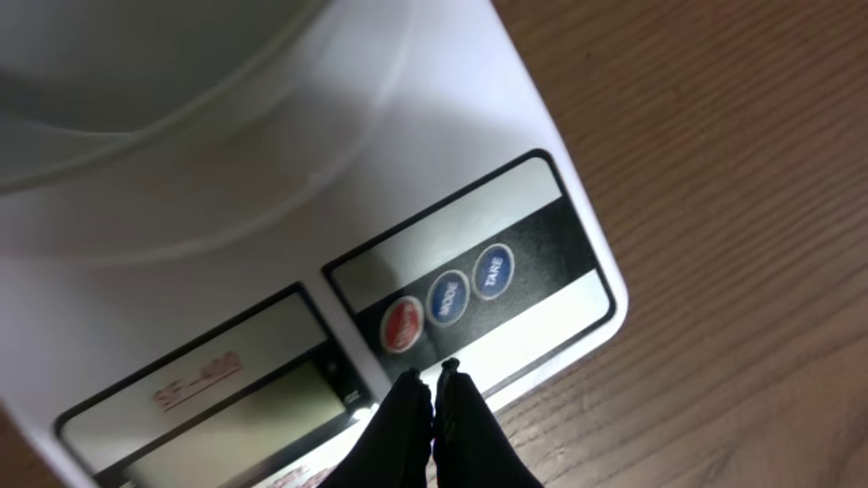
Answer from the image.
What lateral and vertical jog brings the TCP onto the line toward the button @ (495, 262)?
1.7 cm right / 1.4 cm up
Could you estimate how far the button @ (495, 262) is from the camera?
12.1 cm
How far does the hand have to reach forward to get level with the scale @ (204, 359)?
1.4 cm
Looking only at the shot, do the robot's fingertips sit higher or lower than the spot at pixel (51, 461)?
higher
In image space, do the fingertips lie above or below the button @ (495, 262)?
below
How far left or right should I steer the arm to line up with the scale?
5.7 cm left
